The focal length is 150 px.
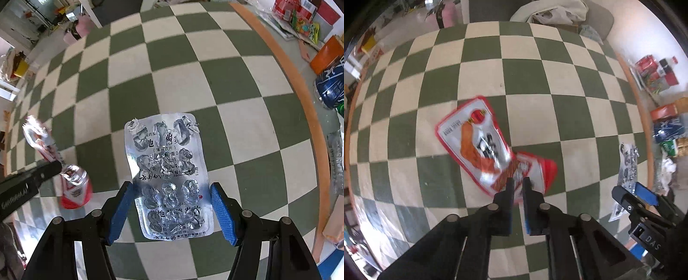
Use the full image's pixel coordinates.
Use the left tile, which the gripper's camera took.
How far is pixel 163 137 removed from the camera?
124mm

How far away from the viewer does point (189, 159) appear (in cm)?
12.1

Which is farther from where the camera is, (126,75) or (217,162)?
(126,75)

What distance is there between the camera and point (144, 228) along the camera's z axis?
10.8 cm

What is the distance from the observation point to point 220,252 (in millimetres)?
150

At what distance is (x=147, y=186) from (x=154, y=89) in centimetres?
15.6

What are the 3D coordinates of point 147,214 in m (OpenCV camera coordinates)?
(-0.021, 0.064, 0.111)

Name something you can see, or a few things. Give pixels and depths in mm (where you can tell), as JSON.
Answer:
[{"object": "empty silver blister pack", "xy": [170, 175], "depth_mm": 118}, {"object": "green-and-cream checkered mat", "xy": [196, 64]}]

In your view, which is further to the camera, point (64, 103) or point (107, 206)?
point (64, 103)

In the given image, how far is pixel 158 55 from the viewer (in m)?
0.232

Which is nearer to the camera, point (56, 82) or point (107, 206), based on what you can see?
point (107, 206)

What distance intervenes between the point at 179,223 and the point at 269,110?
205 millimetres

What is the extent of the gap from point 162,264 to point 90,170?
0.189 meters

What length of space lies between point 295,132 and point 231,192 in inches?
5.89

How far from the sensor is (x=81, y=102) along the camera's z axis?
0.774ft

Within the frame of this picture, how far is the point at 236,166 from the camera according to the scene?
18.0 centimetres

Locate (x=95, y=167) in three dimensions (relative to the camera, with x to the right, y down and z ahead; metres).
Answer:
(-0.122, 0.044, 0.207)

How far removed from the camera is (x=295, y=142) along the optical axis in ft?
0.563
